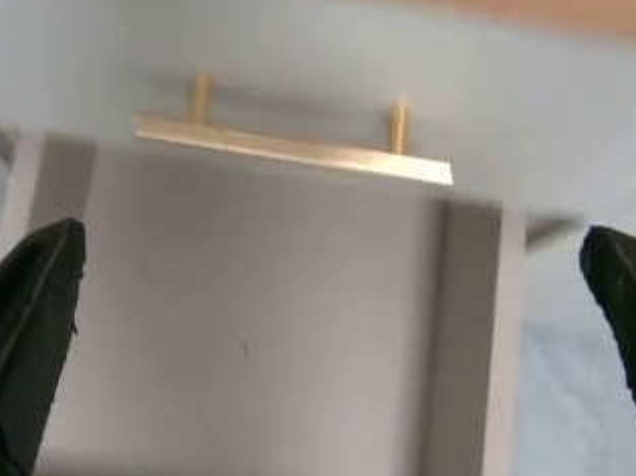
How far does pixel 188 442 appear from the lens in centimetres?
55.0

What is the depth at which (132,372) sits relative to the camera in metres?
0.555

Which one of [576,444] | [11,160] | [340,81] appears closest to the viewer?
[340,81]

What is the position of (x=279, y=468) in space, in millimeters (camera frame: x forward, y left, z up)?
(554, 34, -196)

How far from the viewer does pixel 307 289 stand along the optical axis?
589 mm

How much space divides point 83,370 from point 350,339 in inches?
9.05

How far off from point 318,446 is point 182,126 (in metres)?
0.342

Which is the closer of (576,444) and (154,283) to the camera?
(154,283)

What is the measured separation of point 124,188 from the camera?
57.6cm

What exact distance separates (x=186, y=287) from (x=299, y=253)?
0.343 ft

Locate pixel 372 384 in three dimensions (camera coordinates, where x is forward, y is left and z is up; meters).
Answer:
(0.578, -0.046, -0.128)

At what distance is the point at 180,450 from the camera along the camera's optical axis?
54.8cm

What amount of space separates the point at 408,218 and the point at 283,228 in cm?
11.6

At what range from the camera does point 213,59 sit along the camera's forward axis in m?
0.292

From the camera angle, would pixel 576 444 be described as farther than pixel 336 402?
Yes

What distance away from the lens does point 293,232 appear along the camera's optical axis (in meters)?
0.597

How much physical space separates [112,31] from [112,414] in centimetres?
37.1

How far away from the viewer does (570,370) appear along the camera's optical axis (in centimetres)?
98.1

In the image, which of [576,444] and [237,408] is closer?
[237,408]

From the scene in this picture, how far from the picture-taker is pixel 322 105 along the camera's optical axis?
1.076 ft

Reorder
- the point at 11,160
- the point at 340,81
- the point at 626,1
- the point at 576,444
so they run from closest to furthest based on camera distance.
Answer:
the point at 626,1 → the point at 340,81 → the point at 11,160 → the point at 576,444

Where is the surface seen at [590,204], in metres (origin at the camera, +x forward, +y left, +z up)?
(0.436, -0.175, 0.021)

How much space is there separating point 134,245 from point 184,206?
0.056 m
